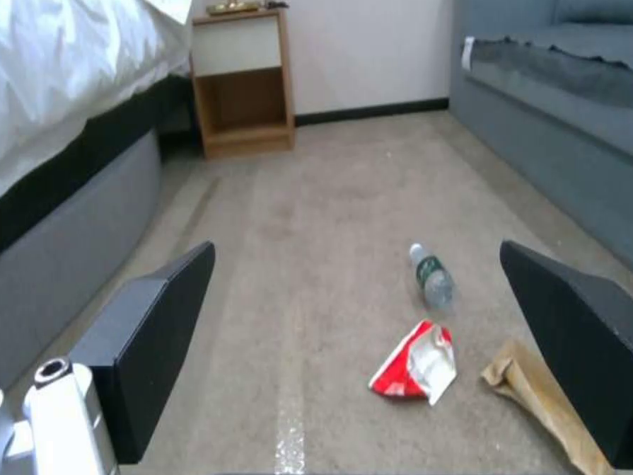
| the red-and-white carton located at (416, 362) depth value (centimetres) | 54.8 |
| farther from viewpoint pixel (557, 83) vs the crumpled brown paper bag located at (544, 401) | pixel (557, 83) |
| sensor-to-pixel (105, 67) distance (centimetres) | 85.8 |
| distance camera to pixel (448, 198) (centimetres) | 107.3 |
